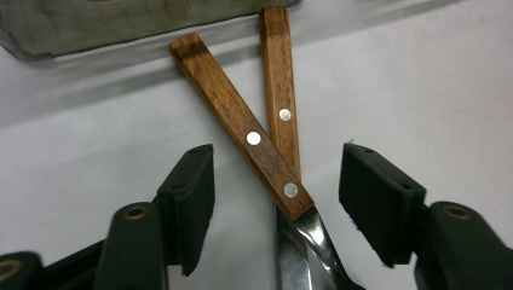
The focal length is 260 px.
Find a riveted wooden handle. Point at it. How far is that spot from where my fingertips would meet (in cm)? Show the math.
Where the fingertips would meet: at (278, 162), depth ≈ 11.4 cm
Riveted wooden handle: at (189, 51), depth ≈ 12.2 cm
Forward = object depth − fingertip depth = 12.2 − 11.4 = 0.8 cm
Right of the fingertips ≈ -4.1 cm
Down from the fingertips ≈ -5.1 cm
Distance = √(forward² + right² + down²) = √(0.8² + (-4.1)² + (-5.1)²) = 6.6 cm
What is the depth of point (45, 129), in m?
0.110
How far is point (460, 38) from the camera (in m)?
0.188
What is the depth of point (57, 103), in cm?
11.3
